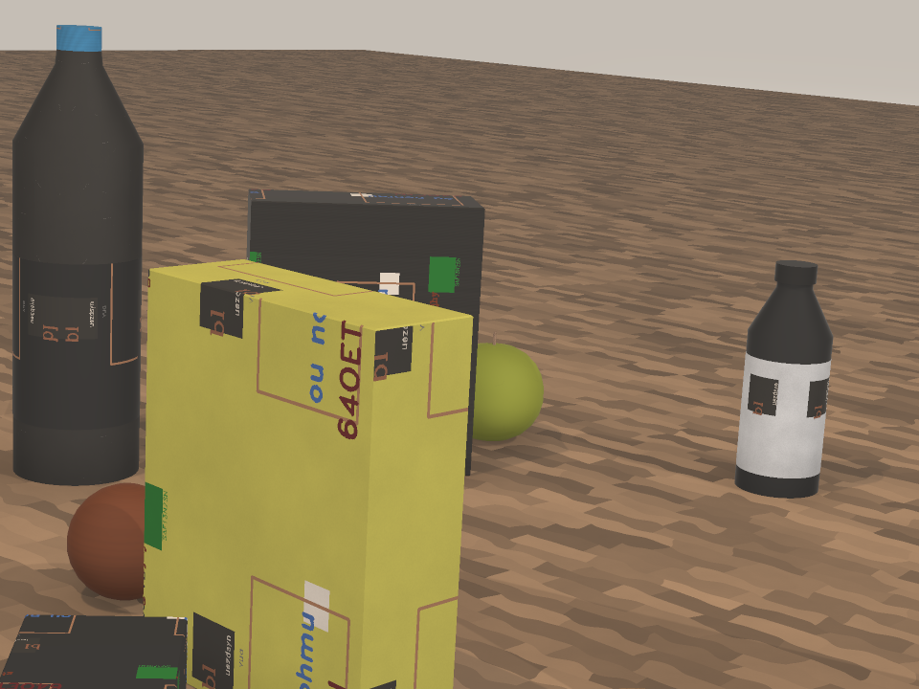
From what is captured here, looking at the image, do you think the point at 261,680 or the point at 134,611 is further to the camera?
the point at 134,611

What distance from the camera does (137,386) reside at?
4.109 feet

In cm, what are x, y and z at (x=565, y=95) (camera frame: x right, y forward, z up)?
(30.8, 518.3, 72.6)

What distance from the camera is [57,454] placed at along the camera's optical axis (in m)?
1.224

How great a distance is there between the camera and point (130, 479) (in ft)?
4.100

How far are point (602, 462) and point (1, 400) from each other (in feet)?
1.610

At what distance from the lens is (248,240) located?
1.274 m

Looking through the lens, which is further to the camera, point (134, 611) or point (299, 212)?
point (299, 212)

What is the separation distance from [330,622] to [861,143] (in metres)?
3.529

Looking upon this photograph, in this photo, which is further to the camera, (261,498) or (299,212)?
(299,212)

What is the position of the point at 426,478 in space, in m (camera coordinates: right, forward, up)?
(-0.015, 0.815, -0.062)

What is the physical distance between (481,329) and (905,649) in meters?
0.866

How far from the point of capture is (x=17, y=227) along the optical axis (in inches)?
47.58

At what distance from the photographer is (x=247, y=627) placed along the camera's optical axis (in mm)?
866

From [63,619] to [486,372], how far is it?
60.0 cm

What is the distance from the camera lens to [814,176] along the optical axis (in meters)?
3.397

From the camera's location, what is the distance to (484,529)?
1182 mm
